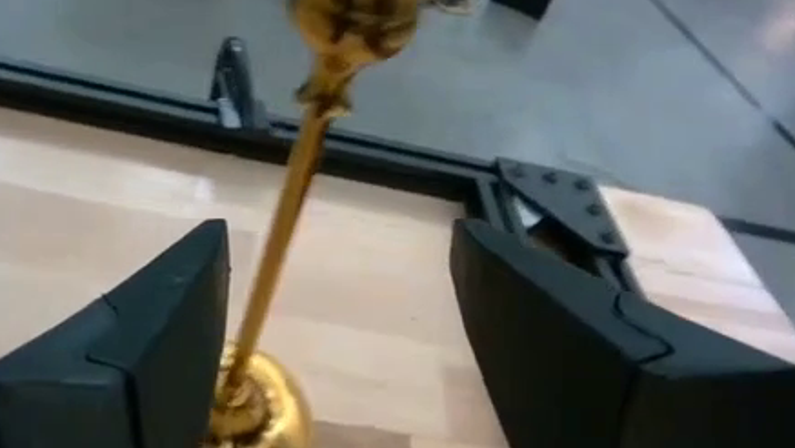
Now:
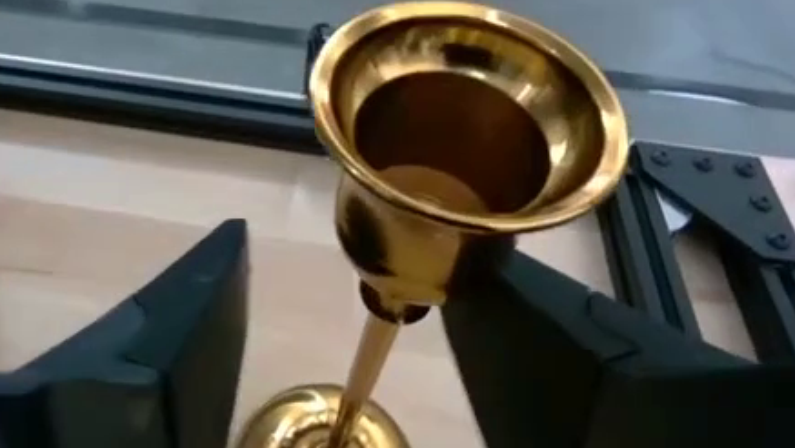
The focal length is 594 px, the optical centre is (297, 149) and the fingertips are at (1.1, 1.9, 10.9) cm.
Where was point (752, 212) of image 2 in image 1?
[587, 215]
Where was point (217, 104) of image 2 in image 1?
[123, 96]
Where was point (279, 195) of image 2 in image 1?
[183, 183]
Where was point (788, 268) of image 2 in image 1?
[616, 258]
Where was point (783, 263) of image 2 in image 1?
[612, 254]
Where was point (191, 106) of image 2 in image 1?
[98, 94]
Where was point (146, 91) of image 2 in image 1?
[54, 78]
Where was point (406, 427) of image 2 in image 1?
[302, 383]
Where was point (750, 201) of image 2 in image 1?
[585, 207]
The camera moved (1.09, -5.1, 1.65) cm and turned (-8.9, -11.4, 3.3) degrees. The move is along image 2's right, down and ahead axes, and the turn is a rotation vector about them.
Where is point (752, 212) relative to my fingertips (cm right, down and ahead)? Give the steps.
In image 1: (587, 215)
Lens distortion: small
Corrected for the turn = (587, 215) rotated by (8.9, 11.4, -3.3) degrees = (751, 102)
Disparity in y = 102 - 212 = -110 px
Pixels from centre = 102 - 149 = -47 px
Depth = (focal length · move down - pixels from centre · move ahead) / disparity = (594 · (-5.1) - (-47) · 1.65) / (-110) = (-3029.4 - (-77.55)) / (-110) = -2951.85 / (-110) = 26.8 cm
Right of the camera ≈ 20.8 cm
Down from the camera ≈ 2.9 cm
From the fingertips = (right, down, depth) - fingertips = (20.8, 2.9, 26.8) - (1.1, 1.9, 10.9) = (19.7, 1.0, 15.9) cm
Between the fingers? no
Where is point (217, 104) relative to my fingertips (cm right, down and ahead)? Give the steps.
In image 1: (123, 96)
Lens distortion: small
Corrected for the turn = (123, 96) rotated by (8.9, 11.4, -3.3) degrees = (238, 11)
Disparity in y = 11 - 104 = -93 px
Pixels from centre = 11 - 149 = -138 px
Depth = (focal length · move down - pixels from centre · move ahead) / disparity = (594 · (-5.1) - (-138) · 1.65) / (-93) = (-3029.4 - (-227.7)) / (-93) = -2801.7 / (-93) = 30.1 cm
Right of the camera = (x - centre x) · depth / focal length = (217 - 297) · 30.1 / 594 = -4.1 cm
Down from the camera = (y - centre y) · depth / focal length = (104 - 149) · 30.1 / 594 = -2.3 cm
From the fingertips = (right, down, depth) - fingertips = (-4.1, -2.3, 30.1) - (1.1, 1.9, 10.9) = (-5.2, -4.2, 19.2) cm
Between the fingers? no
